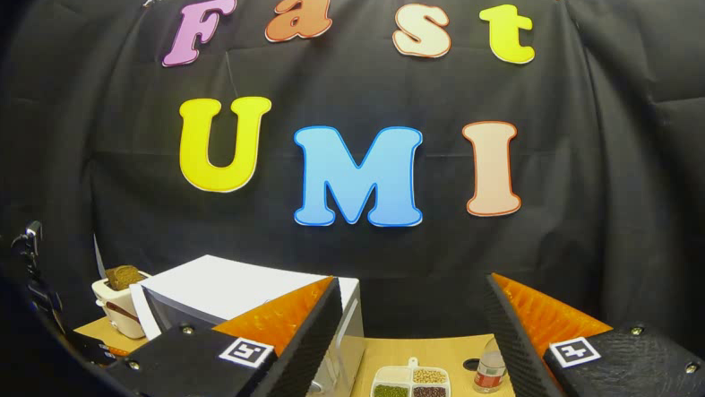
Between pixel (252, 274) and pixel (469, 102), the greater distance from the camera belongs to pixel (469, 102).
The actual distance between pixel (252, 274) and pixel (290, 264) is close to 9in.
The range from the camera to pixel (333, 220) is 31in.
Pixel (592, 199) is at a depth of 23in.
